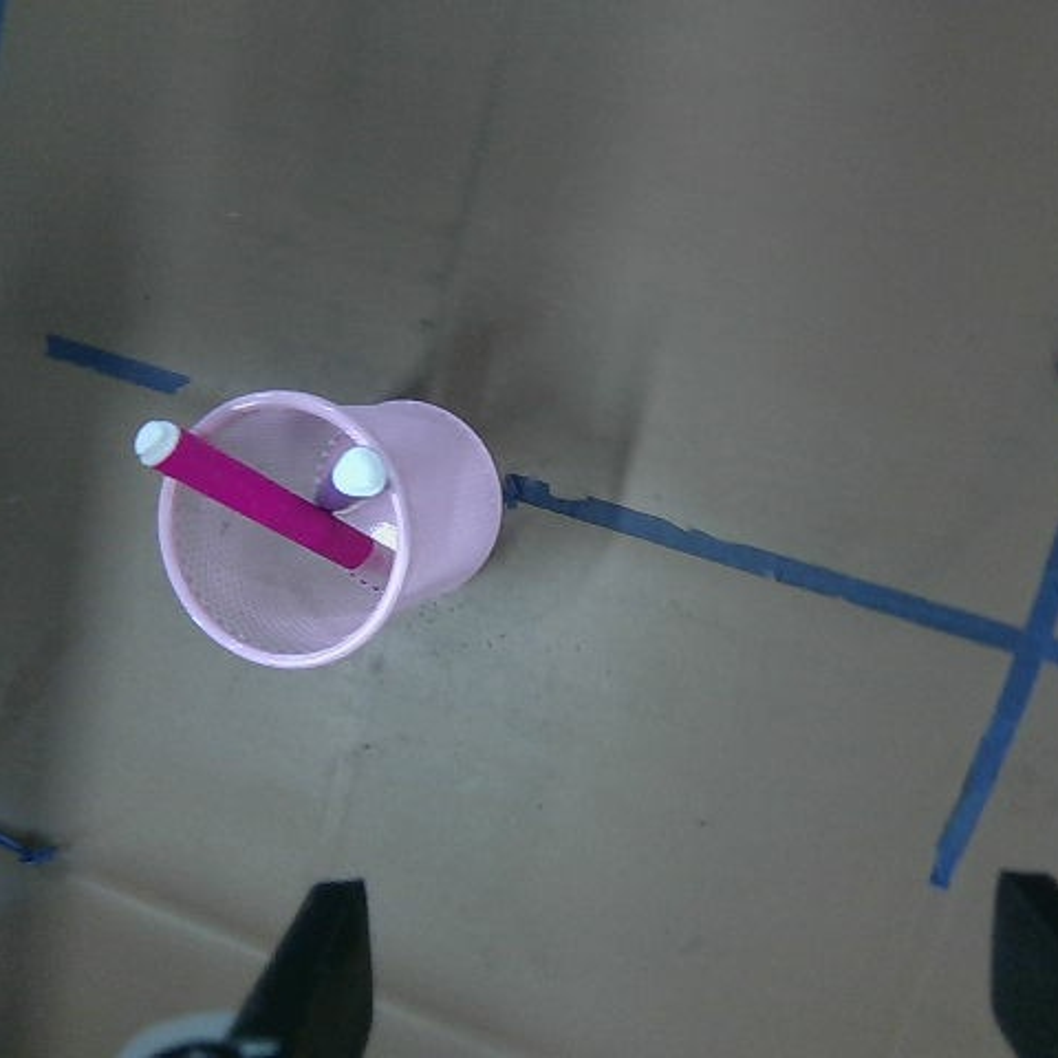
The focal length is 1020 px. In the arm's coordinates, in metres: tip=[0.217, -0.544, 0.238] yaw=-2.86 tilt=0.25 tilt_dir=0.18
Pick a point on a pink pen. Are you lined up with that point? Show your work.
Pink pen: at (170, 450)
Going straight down, the gripper lands at: (785, 638)
Error right in the image ≈ -0.176 m
Error up in the image ≈ 0.075 m
Image right, in the arm's axes = (cos(yaw), sin(yaw)) = (cos(-2.86), sin(-2.86)) = (-0.961, -0.278)
Image up, in the arm's axes = (-sin(yaw), cos(yaw)) = (0.278, -0.961)
Move = error right · image right + error up · image up = -0.176 · (-0.961, -0.278) + 0.075 · (0.278, -0.961) = (0.190, -0.023) m
Target = tip + move = (0.217, -0.544) + (0.190, -0.023) = (0.407, -0.567) m
Length of the move = √(0.190² + (-0.023)²) = 0.191 m
Lined up (within 0.02 m)? 0.191 ≥ 0.02, so no
